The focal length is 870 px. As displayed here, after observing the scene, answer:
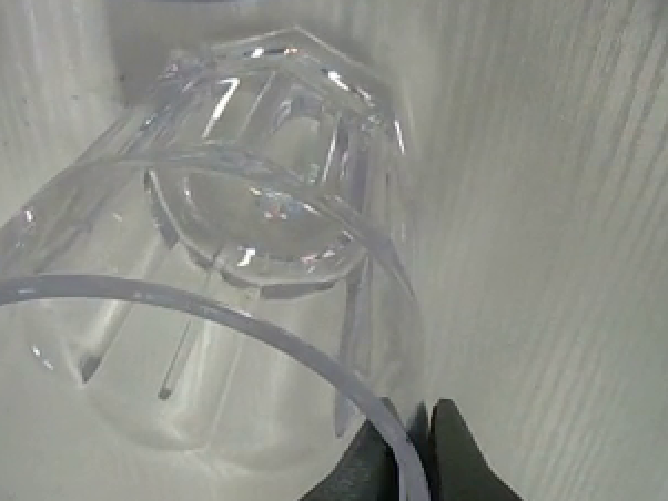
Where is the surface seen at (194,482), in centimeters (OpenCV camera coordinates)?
(-2.7, 4.6, 17.2)

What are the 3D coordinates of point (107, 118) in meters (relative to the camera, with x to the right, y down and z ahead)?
(-0.050, -0.029, 0.200)

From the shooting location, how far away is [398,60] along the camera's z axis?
18.5cm

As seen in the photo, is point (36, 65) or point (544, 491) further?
point (544, 491)

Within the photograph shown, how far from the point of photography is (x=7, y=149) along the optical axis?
208 mm

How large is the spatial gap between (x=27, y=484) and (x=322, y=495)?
0.080 metres

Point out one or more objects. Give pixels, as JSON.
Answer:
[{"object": "upright clear glass", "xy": [209, 311]}]

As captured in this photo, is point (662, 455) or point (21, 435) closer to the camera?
point (21, 435)

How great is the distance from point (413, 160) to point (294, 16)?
0.137ft

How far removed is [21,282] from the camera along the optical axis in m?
0.123

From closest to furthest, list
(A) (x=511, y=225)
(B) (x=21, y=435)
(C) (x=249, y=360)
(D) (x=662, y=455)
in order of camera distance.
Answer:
(B) (x=21, y=435)
(C) (x=249, y=360)
(A) (x=511, y=225)
(D) (x=662, y=455)

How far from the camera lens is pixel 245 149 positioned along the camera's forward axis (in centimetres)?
18.0

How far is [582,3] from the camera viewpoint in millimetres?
173

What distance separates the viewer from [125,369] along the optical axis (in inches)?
6.90

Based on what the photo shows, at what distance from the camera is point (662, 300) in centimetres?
21.8

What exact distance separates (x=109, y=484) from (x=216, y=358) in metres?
0.033

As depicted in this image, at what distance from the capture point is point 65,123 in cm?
20.2
